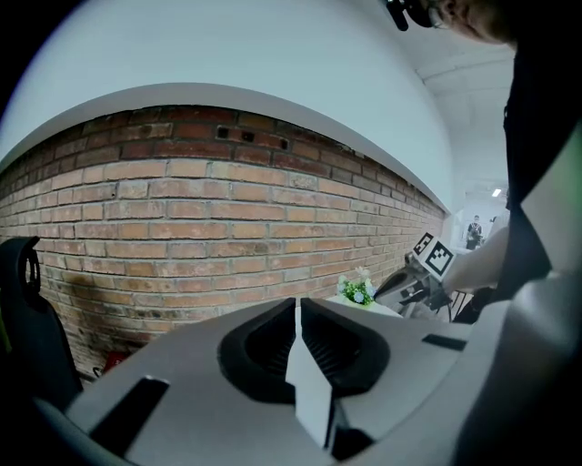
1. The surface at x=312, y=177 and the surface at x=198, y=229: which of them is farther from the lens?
the surface at x=312, y=177
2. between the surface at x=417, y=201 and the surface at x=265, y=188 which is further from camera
the surface at x=417, y=201
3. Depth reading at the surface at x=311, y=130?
44.4 cm
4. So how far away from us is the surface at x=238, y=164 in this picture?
37.4 cm
